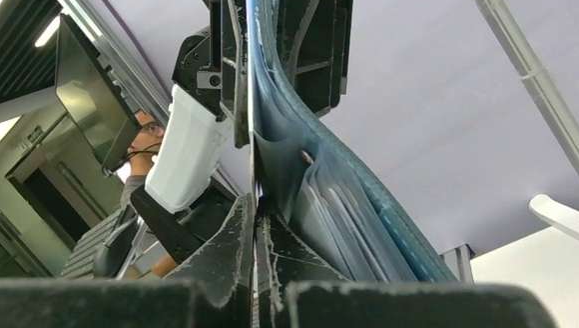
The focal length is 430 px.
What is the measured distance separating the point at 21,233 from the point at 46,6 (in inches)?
101.28

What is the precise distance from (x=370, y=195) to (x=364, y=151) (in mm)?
604

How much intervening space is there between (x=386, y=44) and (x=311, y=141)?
554mm

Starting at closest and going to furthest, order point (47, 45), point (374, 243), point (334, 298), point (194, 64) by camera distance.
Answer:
point (334, 298) < point (374, 243) < point (194, 64) < point (47, 45)

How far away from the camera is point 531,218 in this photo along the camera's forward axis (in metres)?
0.698

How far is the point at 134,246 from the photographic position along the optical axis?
0.603 meters

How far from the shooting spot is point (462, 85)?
64.2 centimetres

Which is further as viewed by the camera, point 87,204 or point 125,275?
point 87,204

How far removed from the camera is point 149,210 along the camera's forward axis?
1.605 feet

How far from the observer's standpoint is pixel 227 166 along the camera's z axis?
79.4 cm

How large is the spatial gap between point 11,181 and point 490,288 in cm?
552.6

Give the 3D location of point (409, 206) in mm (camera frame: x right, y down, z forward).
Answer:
(201, 71, 744)

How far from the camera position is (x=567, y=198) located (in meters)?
0.669

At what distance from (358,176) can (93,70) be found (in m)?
0.601

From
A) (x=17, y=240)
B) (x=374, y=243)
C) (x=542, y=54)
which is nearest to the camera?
(x=374, y=243)

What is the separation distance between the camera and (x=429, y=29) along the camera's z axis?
24.43 inches

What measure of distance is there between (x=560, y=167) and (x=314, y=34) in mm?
595

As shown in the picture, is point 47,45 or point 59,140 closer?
point 47,45

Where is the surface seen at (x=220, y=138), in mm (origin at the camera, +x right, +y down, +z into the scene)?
(-67, -24, 409)

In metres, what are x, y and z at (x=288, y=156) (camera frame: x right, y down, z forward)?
(-0.001, -0.002, 0.137)

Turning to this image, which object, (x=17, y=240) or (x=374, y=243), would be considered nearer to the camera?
(x=374, y=243)

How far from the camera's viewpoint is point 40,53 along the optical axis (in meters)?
4.002

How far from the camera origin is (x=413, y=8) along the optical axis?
2.014ft
